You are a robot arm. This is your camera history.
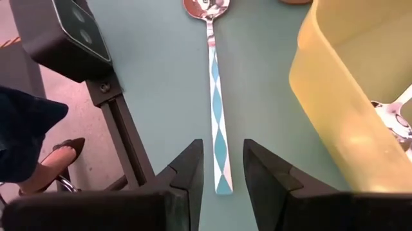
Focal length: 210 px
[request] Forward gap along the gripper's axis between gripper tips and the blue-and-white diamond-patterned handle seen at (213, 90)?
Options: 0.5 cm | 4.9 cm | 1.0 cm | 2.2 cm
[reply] 4.9 cm
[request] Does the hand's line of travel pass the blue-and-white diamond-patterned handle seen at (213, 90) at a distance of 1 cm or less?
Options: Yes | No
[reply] No
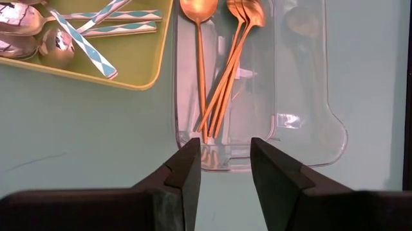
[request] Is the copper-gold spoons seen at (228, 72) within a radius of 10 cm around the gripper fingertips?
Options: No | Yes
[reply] No
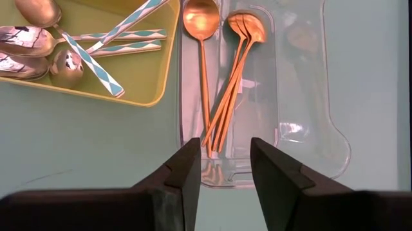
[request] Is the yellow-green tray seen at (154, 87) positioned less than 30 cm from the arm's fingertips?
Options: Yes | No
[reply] Yes
